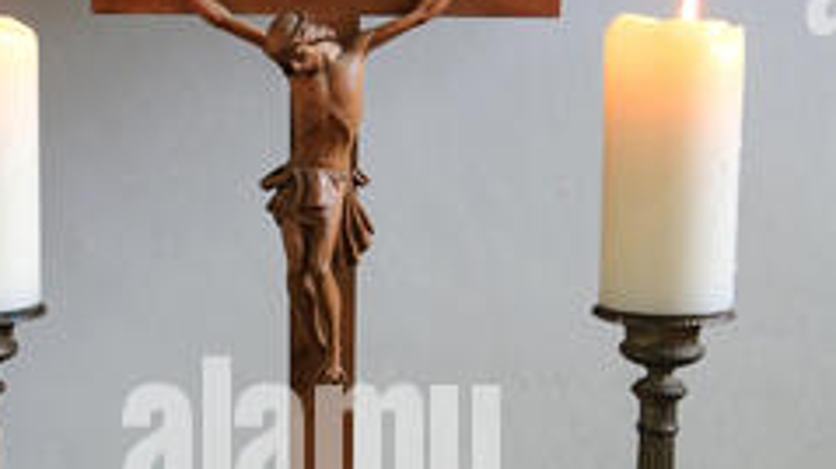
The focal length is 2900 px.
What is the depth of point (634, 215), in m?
1.489
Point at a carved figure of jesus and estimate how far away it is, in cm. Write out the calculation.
Position in the image: (320, 141)
Edges: (323, 26), (323, 383)
Apparent span = 383 - 26 = 357 px
True span ≈ 20.2 cm
Depth = focal length · true span / apparent span = 2900 · 20.2 / 357 = 164.1 cm
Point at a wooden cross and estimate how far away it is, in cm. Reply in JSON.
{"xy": [330, 1], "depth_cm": 163.8}
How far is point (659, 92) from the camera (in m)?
1.475
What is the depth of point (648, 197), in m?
1.487
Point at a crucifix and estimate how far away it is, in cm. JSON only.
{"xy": [323, 232], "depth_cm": 163.8}
